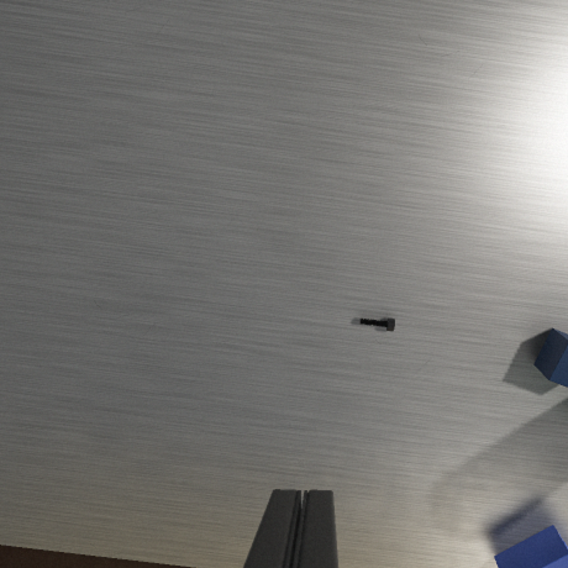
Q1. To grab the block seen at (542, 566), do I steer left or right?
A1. It's right for the block seen at (542, 566).

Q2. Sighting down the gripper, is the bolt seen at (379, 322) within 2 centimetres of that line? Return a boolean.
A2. false

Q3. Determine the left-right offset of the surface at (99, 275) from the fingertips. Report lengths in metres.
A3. 0.167 metres left, roughly.

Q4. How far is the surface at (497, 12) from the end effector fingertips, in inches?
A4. That's about 12.8 inches.

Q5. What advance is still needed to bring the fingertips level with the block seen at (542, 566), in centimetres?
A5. The block seen at (542, 566): 23.2 centimetres.

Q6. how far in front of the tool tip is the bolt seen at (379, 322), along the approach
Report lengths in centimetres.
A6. Something like 25.0 centimetres.

